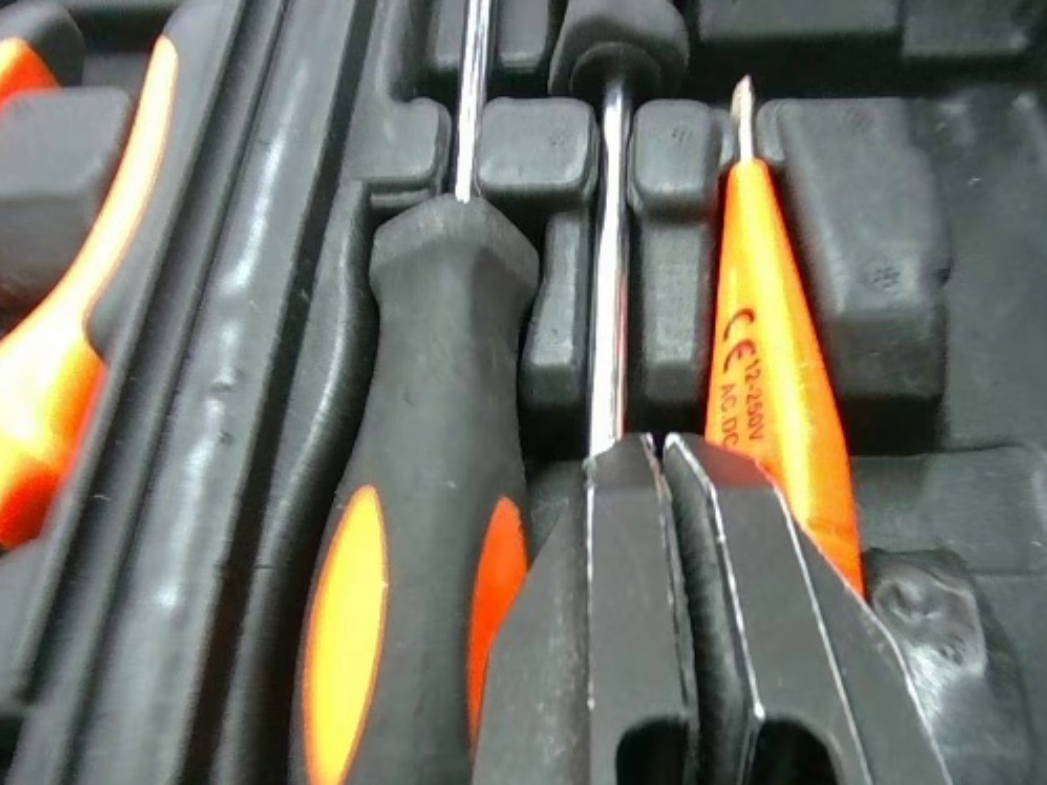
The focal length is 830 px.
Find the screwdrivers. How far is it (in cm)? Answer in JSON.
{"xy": [418, 611], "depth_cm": 8.6}
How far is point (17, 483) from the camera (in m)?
0.102
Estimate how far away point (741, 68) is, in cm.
14.8
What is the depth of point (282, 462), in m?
0.101
